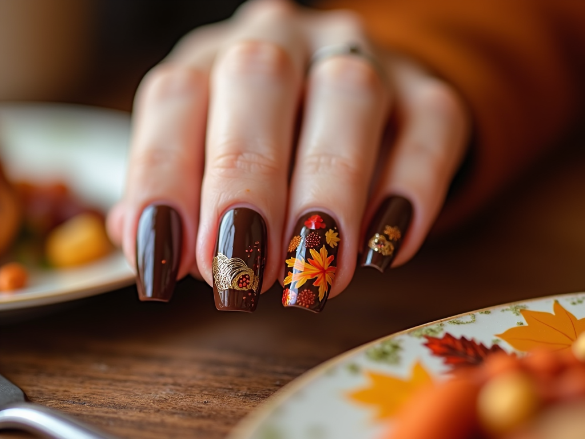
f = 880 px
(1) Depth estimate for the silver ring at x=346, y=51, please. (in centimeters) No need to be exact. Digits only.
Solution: 26
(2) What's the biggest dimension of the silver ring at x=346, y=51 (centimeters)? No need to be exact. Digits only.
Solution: 2
